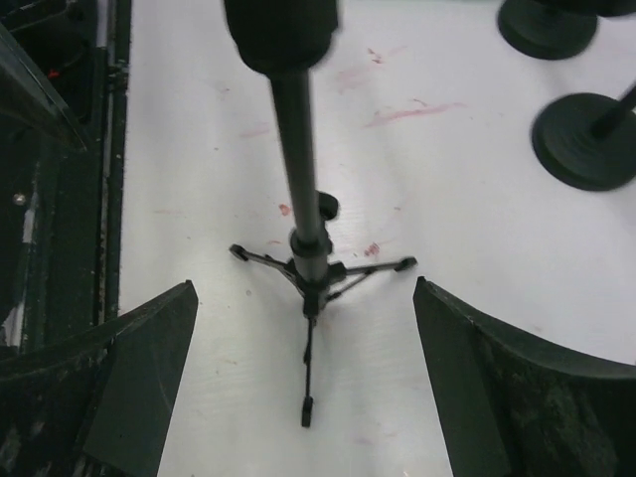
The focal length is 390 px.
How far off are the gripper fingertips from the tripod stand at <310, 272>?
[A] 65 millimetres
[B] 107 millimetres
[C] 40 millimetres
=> [A]
